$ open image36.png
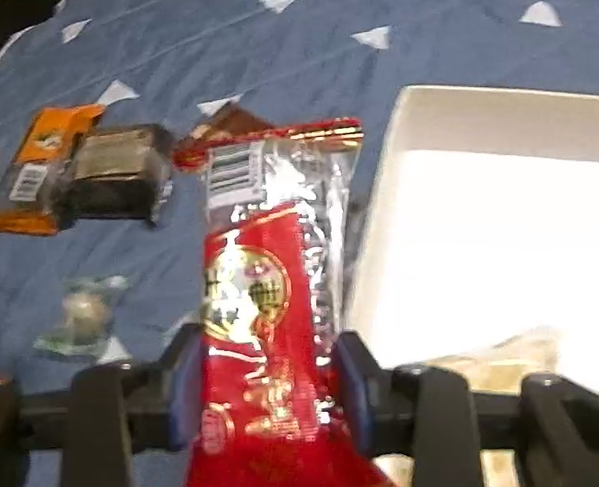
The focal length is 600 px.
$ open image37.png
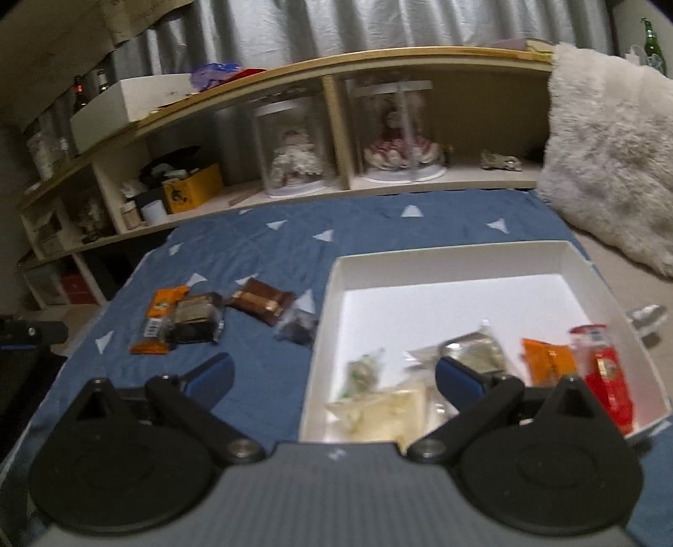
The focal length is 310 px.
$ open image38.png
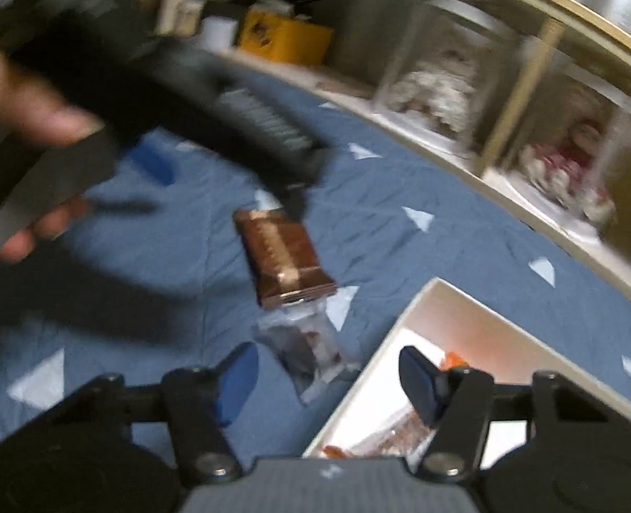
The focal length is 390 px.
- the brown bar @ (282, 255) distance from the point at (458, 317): 131 mm
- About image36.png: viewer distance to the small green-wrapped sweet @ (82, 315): 320 mm
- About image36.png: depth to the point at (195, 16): 542 mm
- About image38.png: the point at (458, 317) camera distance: 256 mm
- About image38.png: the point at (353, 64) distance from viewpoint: 789 mm
